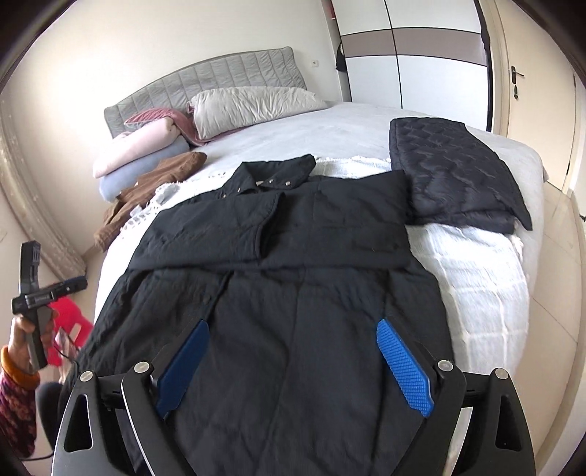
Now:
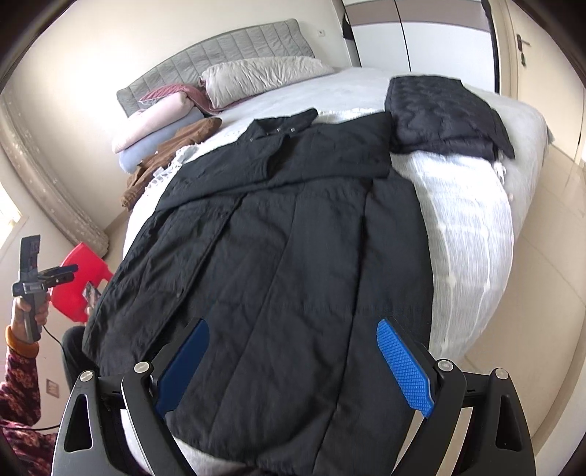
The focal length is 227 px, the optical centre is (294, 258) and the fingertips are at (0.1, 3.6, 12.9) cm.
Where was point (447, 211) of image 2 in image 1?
[471, 313]
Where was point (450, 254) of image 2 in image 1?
[472, 368]
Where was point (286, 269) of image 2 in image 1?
[292, 398]
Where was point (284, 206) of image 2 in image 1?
[283, 304]
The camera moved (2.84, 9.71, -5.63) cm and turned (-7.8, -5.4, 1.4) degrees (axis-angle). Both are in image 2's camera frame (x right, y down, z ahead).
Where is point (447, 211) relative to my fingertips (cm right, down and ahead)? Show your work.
In image 1: (471, 313)
Lens distortion: too large to triangulate
Depth by eye ≈ 24.8 cm
Right of the camera ≈ 20.5 cm
Down from the camera ≈ -6.4 cm
From the fingertips = (right, down, depth) - fingertips = (20.5, -6.4, 24.8) - (0.1, 3.6, 12.9) = (20.4, -10.0, 11.9) cm
Between the fingers? no
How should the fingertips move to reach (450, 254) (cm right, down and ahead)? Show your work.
In image 1: (472, 368)
Lens distortion: too large to triangulate
Depth by eye ≈ 21.4 cm
Right of the camera ≈ 17.8 cm
Down from the camera ≈ -0.4 cm
From the fingertips = (right, down, depth) - fingertips = (17.8, -0.4, 21.4) - (0.1, 3.6, 12.9) = (17.7, -4.0, 8.5) cm
Between the fingers? no
